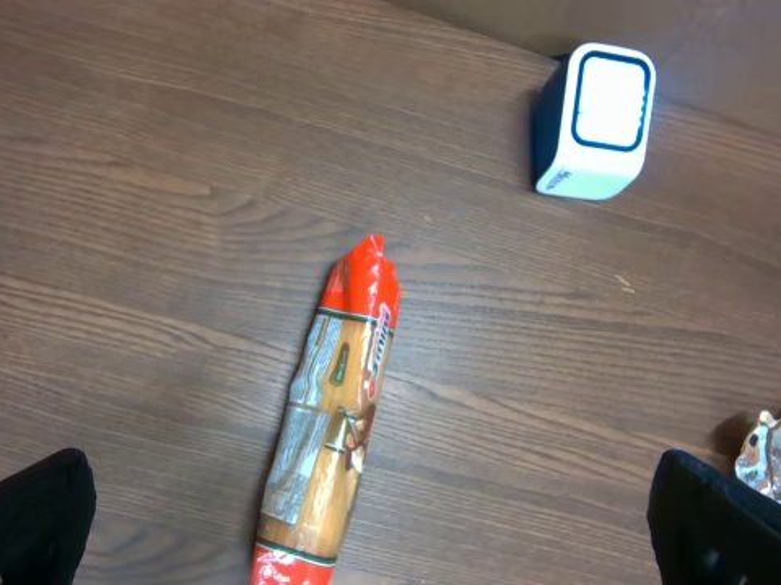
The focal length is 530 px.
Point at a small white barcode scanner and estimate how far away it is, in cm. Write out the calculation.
Pixel: (591, 121)
Endpoints: (579, 197), (602, 45)
Size in pixels = sqrt((602 - 579)^2 + (197 - 45)^2) = 154 px
Physical size: about 13.8 cm
Distance from the camera = focal length * physical size / size in pixels = 530 * 13.8 / 154 = 47.5 cm
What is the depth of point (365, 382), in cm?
40.5
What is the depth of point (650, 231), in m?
0.548
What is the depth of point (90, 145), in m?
0.455
